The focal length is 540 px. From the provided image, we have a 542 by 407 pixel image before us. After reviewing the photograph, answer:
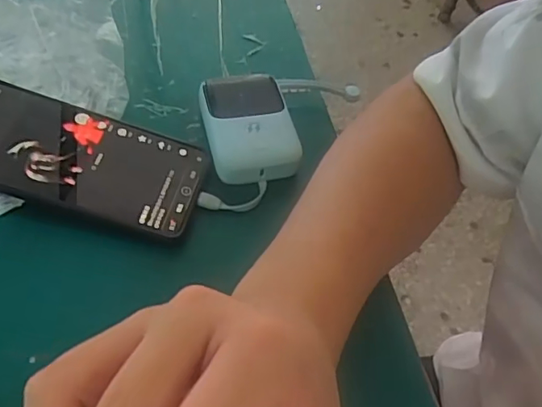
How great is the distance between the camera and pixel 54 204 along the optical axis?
0.32 meters

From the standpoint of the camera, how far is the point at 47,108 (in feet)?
1.17

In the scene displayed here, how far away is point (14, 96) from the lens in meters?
0.36

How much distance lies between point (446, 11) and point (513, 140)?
180.5 centimetres

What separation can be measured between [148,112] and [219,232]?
118 mm

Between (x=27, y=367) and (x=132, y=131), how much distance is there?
162 millimetres

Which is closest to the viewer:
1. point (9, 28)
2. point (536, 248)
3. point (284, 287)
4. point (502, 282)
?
point (284, 287)

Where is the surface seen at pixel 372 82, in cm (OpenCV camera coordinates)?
(30.8, -36.8, 163.9)

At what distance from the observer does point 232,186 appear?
0.36 metres

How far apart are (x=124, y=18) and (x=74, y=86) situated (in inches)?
4.03

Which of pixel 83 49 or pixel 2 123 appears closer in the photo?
pixel 2 123

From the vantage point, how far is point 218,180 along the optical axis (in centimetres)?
35.9

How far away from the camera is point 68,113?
35.7 cm

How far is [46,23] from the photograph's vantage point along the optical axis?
1.342ft

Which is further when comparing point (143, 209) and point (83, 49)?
point (83, 49)

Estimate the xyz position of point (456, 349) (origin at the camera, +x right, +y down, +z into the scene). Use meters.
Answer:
(0.154, 0.121, 0.451)

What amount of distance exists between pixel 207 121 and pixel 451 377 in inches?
10.01

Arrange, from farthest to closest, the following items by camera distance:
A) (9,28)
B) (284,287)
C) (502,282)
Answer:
(9,28)
(502,282)
(284,287)

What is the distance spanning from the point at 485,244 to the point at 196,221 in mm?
1089

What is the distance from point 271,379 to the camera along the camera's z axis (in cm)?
15.9

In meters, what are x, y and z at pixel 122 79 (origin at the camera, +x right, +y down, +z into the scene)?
(-0.112, -0.093, 0.402)

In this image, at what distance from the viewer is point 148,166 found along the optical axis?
0.35m

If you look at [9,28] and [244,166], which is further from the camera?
[9,28]
